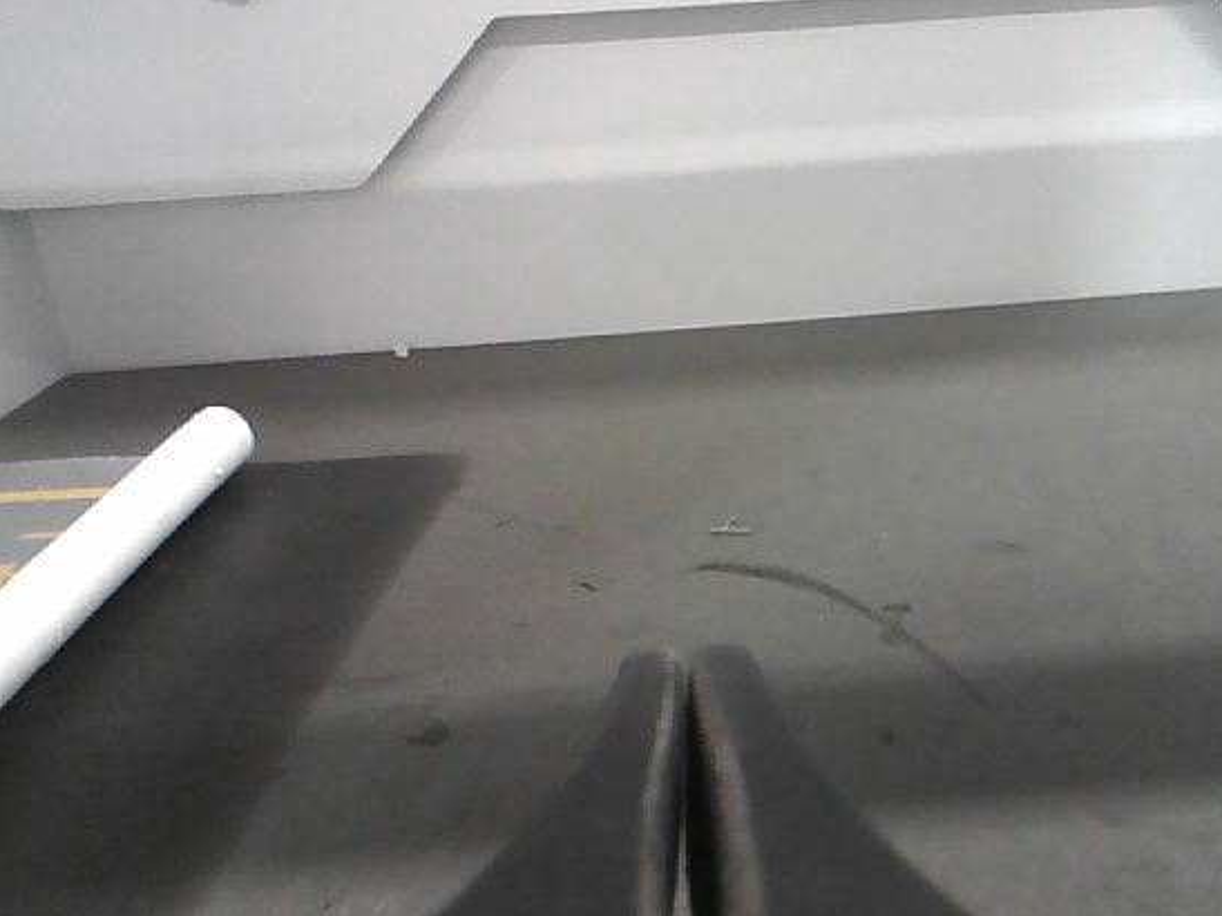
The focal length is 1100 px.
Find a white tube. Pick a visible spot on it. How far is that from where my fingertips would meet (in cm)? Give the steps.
Where the fingertips would meet: at (689, 724), depth ≈ 12.0 cm
White tube: at (72, 575), depth ≈ 46.2 cm
Ahead = object depth − fingertip depth = 46.2 − 12.0 = 34.2 cm
Right of the fingertips ≈ -25.5 cm
Down from the fingertips ≈ 2.3 cm
Total distance = √(ahead² + right² + down²) = √(34.2² + (-25.5)² + 2.3²) = 42.7 cm
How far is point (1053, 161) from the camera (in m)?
0.85
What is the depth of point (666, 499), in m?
0.57
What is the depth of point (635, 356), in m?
0.81
